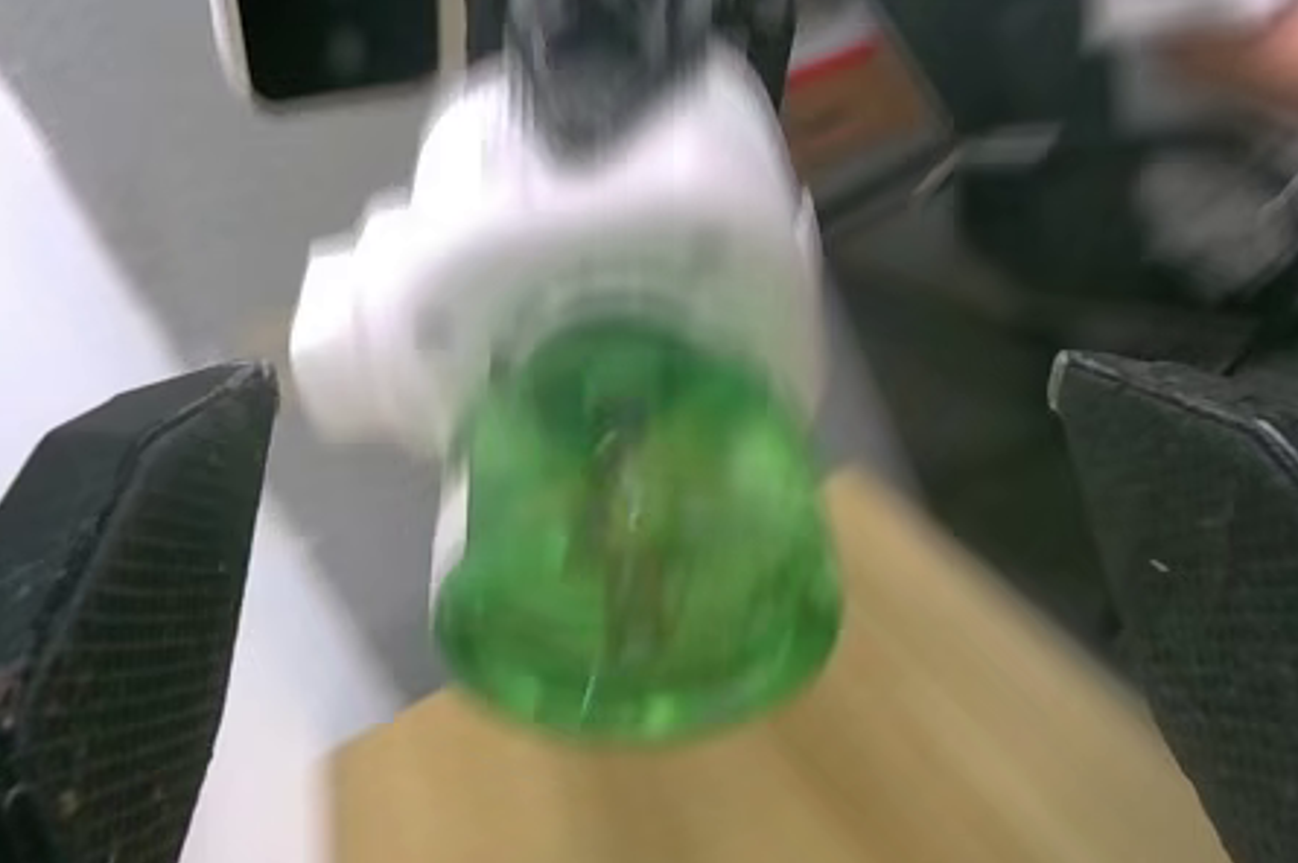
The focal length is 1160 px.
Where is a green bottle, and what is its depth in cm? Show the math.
Location: (643, 587)
Endpoints: (614, 740), (685, 338)
Size in the image = √((685 − 614)² + (740 − 338)²) = 408 px
Actual size ≈ 4.3 cm
Depth = focal length × actual size ÷ size in the image = 1160 × 4.3 ÷ 408 = 12.2 cm
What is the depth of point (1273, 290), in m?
0.92
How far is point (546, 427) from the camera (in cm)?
12.4
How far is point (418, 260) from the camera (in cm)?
13.7
